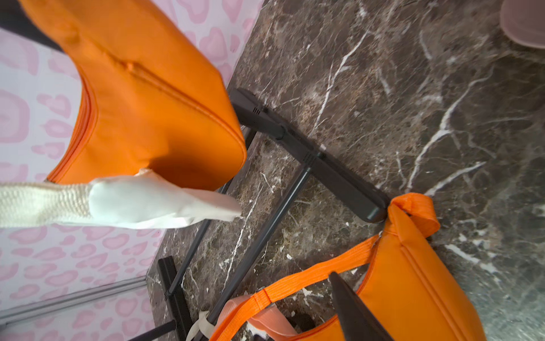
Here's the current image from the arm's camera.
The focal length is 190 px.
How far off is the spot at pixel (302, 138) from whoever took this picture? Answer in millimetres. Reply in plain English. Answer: The camera is separated from the spot at pixel (302, 138) by 258 mm.
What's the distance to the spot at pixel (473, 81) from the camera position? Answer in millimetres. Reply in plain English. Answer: From the lens, the spot at pixel (473, 81) is about 171 mm away.
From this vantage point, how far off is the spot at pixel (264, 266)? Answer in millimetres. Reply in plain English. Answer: The camera is separated from the spot at pixel (264, 266) by 306 mm.
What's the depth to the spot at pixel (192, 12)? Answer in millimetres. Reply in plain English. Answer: The camera is separated from the spot at pixel (192, 12) by 387 mm.
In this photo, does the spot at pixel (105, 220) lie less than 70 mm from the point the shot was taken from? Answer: No
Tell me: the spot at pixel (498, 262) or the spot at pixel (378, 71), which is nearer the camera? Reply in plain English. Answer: Comparing how far the spot at pixel (498, 262) and the spot at pixel (378, 71) are from the camera, the nearer is the spot at pixel (498, 262).
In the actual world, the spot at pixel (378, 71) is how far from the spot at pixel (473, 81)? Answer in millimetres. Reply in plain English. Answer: The vector from the spot at pixel (378, 71) to the spot at pixel (473, 81) has a length of 86 mm.
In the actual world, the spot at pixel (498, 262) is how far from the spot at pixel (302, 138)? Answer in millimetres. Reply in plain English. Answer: The segment joining the spot at pixel (498, 262) and the spot at pixel (302, 138) has a length of 207 mm.
